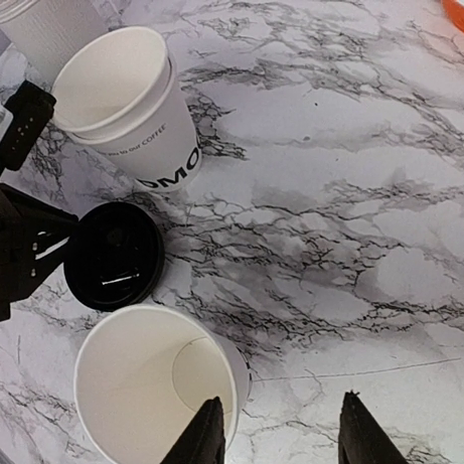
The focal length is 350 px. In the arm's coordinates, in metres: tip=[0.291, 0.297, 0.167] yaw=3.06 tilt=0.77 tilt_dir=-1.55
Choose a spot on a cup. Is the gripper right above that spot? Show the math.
Cup: pixel (150, 393)
Where the gripper would land: (301, 373)
Error right in the image ~ -0.100 m
Error up in the image ~ -0.013 m
Image right, in the arm's axes = (cos(yaw), sin(yaw)) = (cos(3.06), sin(3.06)) = (-0.997, 0.082)
Image up, in the arm's axes = (-sin(yaw), cos(yaw)) = (-0.082, -0.997)
Move = error right * image right + error up * image up = -0.100 * (-0.997, 0.082) + (-0.013) * (-0.082, -0.997) = (0.101, 0.005) m
Target = tip + move = (0.291, 0.297) + (0.101, 0.005) = (0.392, 0.302) m
Length of the move = sqrt(0.101**2 + 0.005**2) = 0.101 m
Lined up (within 0.02 m)? 0.101 >= 0.02, so no
